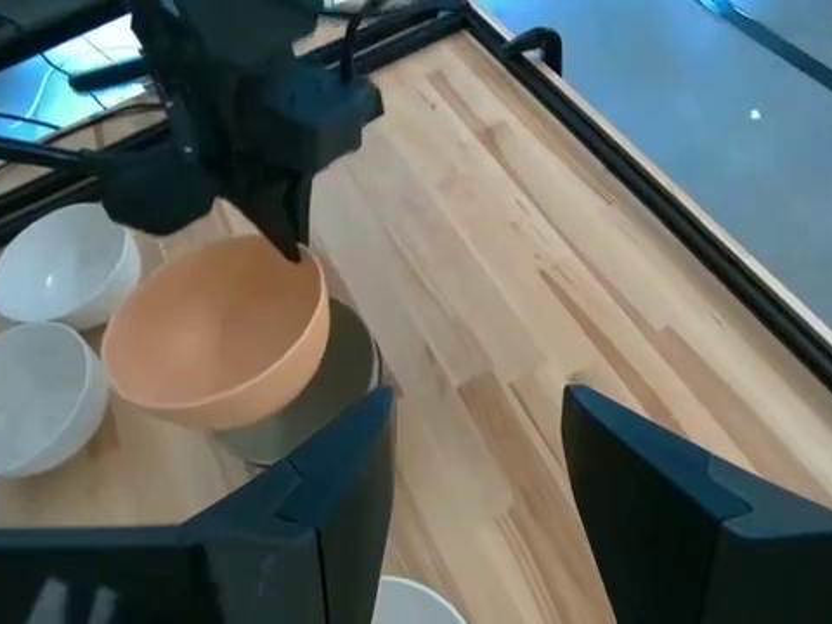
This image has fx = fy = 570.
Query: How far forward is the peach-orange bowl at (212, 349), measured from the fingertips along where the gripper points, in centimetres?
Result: approx. 29 cm
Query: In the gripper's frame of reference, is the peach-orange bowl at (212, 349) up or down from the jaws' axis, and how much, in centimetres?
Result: down by 12 cm
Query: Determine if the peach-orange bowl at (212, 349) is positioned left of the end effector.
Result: yes
